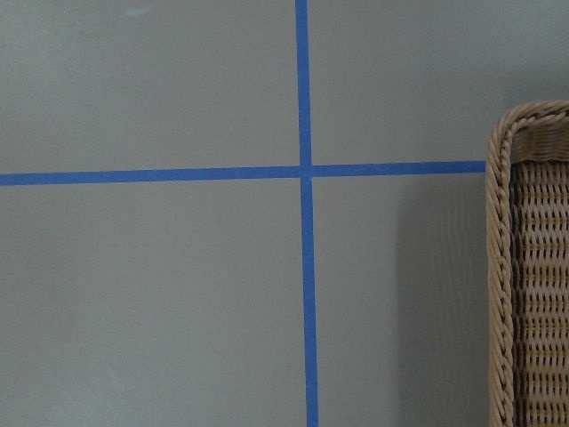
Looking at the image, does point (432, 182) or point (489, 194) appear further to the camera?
point (432, 182)

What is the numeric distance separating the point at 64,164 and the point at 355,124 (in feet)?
0.85

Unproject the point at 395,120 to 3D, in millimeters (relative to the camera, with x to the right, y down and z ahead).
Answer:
(96, -82, 358)

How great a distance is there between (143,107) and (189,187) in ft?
0.27

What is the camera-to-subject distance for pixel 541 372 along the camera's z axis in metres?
0.33

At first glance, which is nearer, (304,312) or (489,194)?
(489,194)

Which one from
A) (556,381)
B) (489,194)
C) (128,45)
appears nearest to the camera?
(489,194)

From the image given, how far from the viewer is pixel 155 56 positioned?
0.37m

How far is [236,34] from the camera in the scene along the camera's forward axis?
14.38 inches

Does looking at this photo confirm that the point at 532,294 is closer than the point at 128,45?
Yes

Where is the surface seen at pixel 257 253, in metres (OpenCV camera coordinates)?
(-0.024, 0.033, 0.360)

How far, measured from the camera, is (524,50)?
0.36 metres

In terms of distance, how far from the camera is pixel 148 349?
1.187 feet

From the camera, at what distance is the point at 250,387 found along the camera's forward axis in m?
0.36

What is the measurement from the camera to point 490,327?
11.22 inches

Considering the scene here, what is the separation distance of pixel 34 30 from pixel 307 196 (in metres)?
0.29

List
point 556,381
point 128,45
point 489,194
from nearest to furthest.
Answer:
point 489,194, point 556,381, point 128,45

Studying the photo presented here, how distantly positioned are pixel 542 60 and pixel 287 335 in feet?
1.07

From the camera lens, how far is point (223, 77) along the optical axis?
0.36 m

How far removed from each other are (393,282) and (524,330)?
0.360 feet

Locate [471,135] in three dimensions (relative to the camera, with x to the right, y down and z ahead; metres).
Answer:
(0.161, -0.069, 0.355)

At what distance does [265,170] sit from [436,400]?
245 millimetres

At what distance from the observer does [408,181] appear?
1.168 feet
